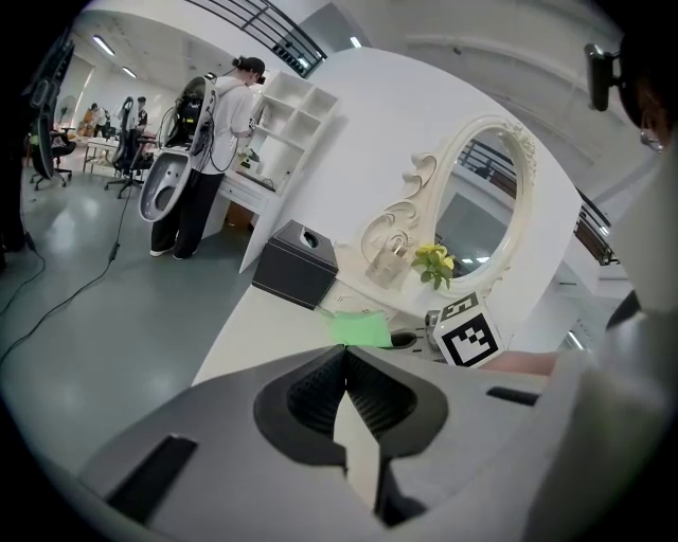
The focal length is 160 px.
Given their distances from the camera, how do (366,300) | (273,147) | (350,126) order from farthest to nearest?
(273,147), (350,126), (366,300)

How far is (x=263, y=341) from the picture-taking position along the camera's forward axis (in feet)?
0.600

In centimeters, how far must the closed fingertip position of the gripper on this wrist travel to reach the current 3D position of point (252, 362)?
12.7

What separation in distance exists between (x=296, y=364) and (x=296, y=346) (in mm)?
149

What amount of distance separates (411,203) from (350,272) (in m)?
0.226

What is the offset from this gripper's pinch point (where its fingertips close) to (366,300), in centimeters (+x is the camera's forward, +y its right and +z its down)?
(19.6, 4.2, 1.0)

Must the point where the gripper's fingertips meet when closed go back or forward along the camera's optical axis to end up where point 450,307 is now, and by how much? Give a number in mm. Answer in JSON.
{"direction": "forward", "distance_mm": 76}

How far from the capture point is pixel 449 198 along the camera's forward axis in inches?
99.76

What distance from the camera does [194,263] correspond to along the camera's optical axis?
1.070 meters

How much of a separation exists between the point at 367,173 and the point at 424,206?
1162 mm

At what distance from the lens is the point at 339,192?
1.401 metres

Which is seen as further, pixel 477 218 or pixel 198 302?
pixel 477 218

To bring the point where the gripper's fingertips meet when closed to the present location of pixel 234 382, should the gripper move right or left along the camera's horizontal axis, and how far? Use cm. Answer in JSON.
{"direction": "left", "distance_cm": 5.3}

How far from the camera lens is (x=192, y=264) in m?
1.048

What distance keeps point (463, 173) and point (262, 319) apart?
12.442 ft

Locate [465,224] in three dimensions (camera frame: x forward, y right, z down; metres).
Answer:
(2.447, 2.296, -0.789)

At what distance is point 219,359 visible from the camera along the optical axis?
0.432 feet

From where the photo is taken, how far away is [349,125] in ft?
4.291

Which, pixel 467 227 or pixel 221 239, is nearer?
pixel 221 239

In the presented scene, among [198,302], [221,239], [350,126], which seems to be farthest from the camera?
[221,239]

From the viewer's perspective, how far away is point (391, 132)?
1.159 meters

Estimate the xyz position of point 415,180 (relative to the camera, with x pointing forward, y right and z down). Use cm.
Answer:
(33.1, 17.8, -20.8)

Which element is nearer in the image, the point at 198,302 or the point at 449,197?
the point at 198,302

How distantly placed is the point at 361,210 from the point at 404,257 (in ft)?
3.629

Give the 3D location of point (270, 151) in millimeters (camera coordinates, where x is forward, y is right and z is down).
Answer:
(2039, -1087, -1803)

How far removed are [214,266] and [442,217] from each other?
347.3 cm

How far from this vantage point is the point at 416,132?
107.2 cm
